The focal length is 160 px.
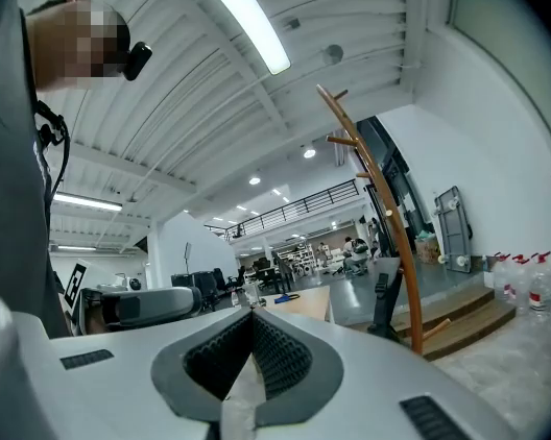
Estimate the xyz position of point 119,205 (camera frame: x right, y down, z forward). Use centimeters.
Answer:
(-263.4, -30.7, 195.8)

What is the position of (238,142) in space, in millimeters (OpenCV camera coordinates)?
(-515, -1137, 2148)

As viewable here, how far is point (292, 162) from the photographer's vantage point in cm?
583.7

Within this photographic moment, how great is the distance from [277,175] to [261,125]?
3.844 meters

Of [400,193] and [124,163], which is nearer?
[124,163]

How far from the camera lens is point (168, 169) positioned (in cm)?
213.2

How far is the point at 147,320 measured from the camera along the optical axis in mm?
103

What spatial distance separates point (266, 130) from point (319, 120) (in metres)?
0.733

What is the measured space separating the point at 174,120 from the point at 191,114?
21.1 cm

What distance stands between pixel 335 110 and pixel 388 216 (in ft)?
1.320

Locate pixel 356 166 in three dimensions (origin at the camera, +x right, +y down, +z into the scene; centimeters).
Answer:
(324.5, -216.8, 597.4)

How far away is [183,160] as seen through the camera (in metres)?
2.089

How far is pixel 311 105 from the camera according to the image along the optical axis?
1833mm

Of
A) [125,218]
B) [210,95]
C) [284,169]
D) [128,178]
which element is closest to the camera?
[210,95]

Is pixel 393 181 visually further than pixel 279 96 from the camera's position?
Yes

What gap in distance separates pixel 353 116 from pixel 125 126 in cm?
280.9

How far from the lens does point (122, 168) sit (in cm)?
153.5

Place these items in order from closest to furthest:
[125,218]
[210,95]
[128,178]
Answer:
[210,95] < [128,178] < [125,218]

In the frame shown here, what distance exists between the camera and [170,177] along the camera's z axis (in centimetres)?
226.5

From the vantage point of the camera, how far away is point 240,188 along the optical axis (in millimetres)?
5669

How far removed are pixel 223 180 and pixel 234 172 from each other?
265 mm

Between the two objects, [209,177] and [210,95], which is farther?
[209,177]

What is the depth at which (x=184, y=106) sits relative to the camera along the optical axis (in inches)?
53.45
